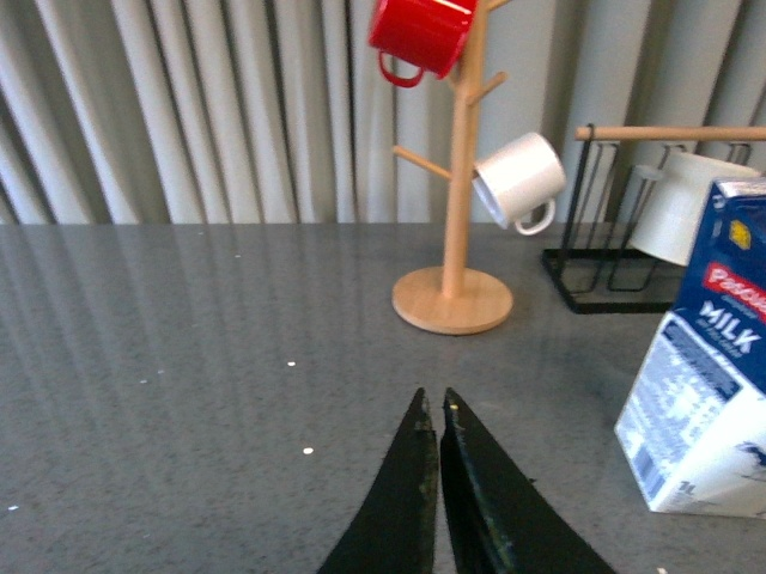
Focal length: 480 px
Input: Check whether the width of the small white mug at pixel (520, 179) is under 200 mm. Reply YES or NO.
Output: YES.
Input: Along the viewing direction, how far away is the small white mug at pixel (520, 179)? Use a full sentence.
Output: From the lens, the small white mug at pixel (520, 179) is about 427 mm away.
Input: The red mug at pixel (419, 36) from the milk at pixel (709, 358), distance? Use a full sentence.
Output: The red mug at pixel (419, 36) and the milk at pixel (709, 358) are 291 mm apart.
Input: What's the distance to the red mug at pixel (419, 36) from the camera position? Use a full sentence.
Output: The distance from the camera to the red mug at pixel (419, 36) comes out to 354 mm.
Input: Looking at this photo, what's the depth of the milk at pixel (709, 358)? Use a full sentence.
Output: In camera coordinates, the milk at pixel (709, 358) has a depth of 267 mm.
